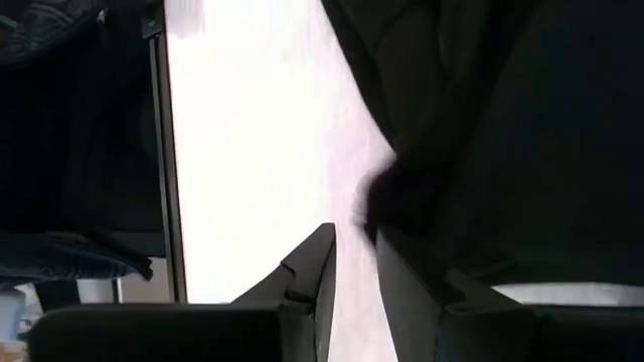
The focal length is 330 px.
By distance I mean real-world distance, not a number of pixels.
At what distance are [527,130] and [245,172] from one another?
0.176m

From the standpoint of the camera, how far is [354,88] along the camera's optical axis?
0.198 m

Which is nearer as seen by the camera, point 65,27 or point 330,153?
point 330,153

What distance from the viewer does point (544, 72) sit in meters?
0.145

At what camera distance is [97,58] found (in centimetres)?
66.6

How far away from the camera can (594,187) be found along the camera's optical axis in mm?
138

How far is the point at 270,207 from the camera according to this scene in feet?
0.743

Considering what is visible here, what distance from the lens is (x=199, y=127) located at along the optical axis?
10.26 inches

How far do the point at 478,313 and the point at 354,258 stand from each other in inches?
5.70

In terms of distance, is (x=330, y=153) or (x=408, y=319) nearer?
(x=408, y=319)

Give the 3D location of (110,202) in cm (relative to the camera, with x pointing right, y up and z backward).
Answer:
(-40.5, -3.8, -61.7)

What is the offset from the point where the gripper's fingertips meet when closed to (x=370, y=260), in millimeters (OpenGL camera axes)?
(18, -27, -82)

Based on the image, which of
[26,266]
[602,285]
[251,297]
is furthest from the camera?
[26,266]

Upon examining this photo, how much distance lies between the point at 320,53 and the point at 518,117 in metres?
0.121

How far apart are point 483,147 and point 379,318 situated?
11.0cm

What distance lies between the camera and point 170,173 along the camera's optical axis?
278mm

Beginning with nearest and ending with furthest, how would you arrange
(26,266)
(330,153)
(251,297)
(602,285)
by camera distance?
1. (251,297)
2. (602,285)
3. (330,153)
4. (26,266)

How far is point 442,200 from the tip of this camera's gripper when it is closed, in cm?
7.6

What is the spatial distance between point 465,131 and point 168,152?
235 millimetres

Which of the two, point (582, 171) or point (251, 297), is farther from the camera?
point (582, 171)

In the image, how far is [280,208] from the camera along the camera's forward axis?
0.223 meters

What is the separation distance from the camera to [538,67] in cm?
14.6

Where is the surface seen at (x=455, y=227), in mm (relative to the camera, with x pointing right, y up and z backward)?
(66, -23, -163)

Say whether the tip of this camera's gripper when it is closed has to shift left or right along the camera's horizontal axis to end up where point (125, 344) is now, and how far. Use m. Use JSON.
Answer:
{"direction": "left", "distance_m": 0.032}

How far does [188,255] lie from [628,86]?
288mm

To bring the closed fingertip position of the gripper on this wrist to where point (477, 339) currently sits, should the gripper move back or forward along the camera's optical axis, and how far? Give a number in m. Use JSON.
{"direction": "back", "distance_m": 0.058}

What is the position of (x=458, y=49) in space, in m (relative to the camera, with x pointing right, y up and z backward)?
(0.066, 0.065, -0.158)
